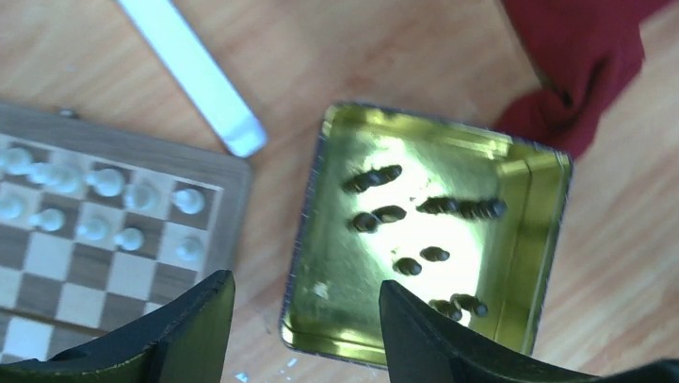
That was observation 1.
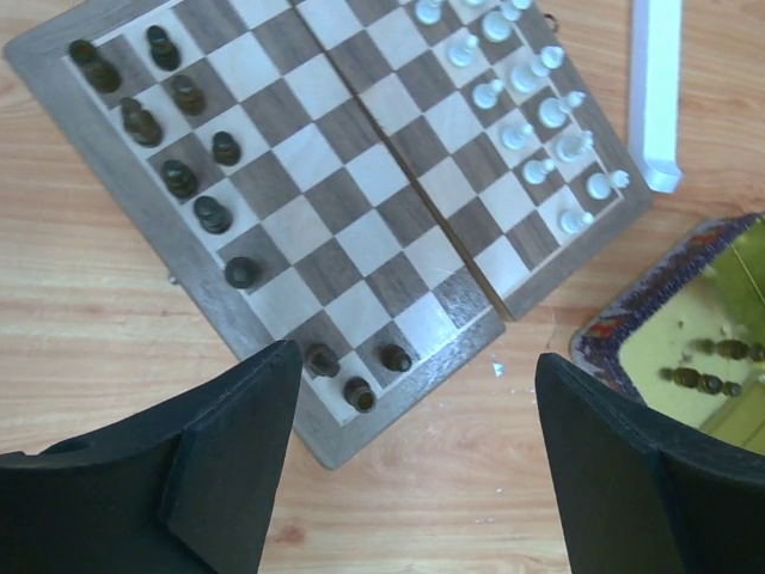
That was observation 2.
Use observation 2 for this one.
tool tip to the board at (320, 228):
175 mm
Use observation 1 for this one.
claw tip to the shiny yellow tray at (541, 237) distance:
218 mm
